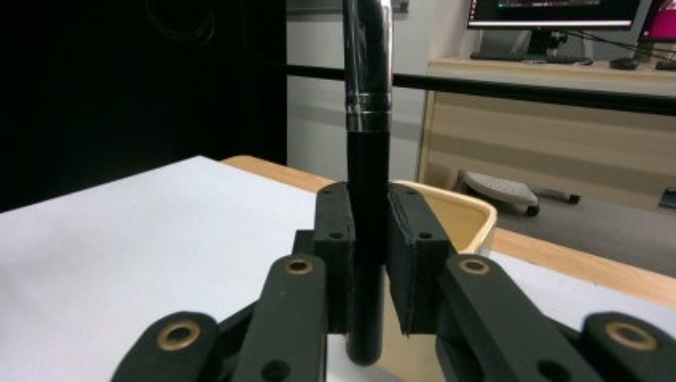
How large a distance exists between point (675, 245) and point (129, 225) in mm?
2078

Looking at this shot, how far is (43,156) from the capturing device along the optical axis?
1088mm

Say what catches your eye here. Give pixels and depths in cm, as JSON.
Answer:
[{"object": "black pen", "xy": [367, 198], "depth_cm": 9.0}, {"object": "cup", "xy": [458, 215], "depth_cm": 24.1}]

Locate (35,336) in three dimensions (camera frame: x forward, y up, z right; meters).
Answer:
(0.256, -0.109, -0.224)

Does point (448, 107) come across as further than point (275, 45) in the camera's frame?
No

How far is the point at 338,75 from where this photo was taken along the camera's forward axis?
1.26 m

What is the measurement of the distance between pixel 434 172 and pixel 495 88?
0.69 m

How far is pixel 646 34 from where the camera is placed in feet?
4.15

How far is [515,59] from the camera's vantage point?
1.38m

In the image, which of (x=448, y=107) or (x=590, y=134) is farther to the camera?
(x=448, y=107)

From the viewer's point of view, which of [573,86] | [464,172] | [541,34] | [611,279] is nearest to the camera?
[611,279]

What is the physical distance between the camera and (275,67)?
1442 mm

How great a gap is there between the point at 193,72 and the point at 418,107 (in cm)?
93.4

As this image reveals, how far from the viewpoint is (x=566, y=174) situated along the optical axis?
1231mm

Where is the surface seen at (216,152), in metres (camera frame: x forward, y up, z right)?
(1.578, 0.176, -0.553)

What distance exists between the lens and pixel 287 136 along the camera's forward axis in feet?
6.34

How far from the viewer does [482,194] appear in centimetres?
193.7

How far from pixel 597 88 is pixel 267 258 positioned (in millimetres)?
1190
